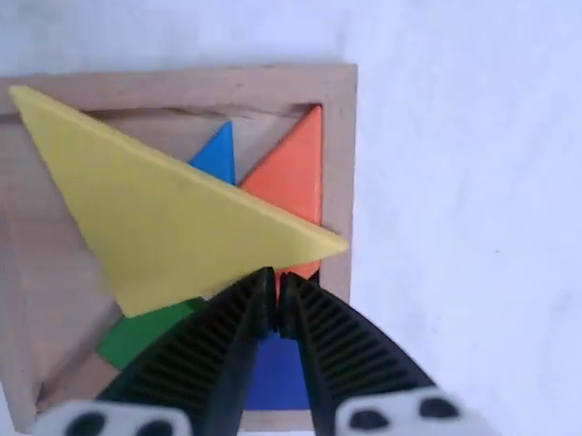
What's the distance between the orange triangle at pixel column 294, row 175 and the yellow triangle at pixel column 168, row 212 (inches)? 1.5 in.
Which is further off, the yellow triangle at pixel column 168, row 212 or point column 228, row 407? The yellow triangle at pixel column 168, row 212.
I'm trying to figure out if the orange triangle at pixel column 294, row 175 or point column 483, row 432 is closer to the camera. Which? Point column 483, row 432.
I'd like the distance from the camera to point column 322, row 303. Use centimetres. 10.9 cm.
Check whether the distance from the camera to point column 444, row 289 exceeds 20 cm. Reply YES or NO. NO.
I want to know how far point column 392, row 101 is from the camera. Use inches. 4.8 in.
